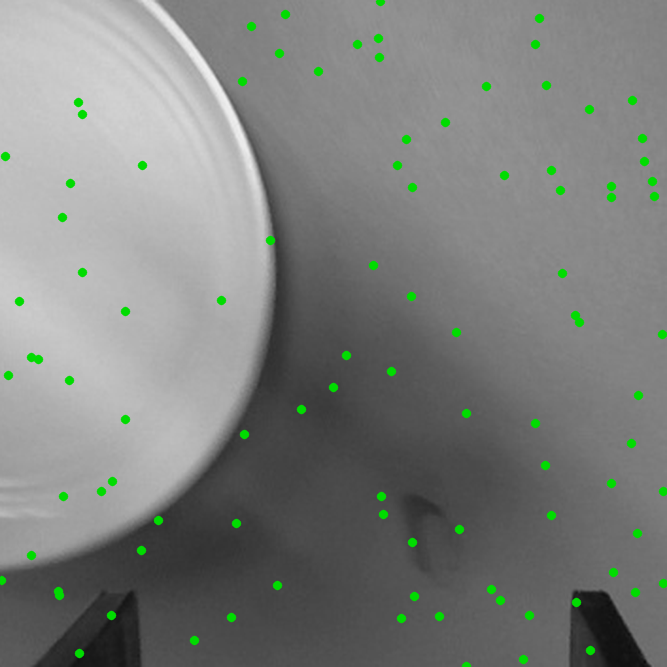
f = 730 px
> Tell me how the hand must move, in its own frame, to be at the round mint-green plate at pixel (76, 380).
Left 9.6 cm, up 3.9 cm and forward 7.8 cm.
